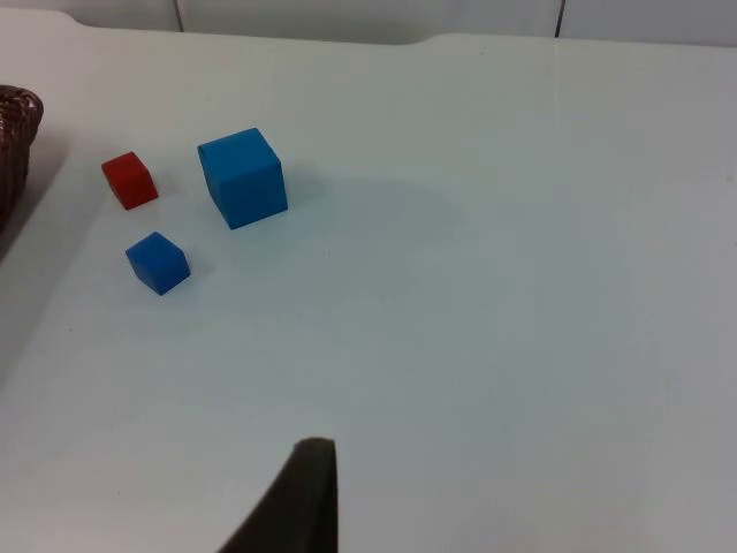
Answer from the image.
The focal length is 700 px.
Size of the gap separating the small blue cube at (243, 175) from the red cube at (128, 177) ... 2 inches
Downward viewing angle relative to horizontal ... 48°
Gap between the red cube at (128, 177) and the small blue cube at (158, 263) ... 3 inches
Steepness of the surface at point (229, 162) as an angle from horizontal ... 1°
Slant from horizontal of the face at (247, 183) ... 87°
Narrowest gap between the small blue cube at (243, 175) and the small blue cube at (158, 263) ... 2 inches
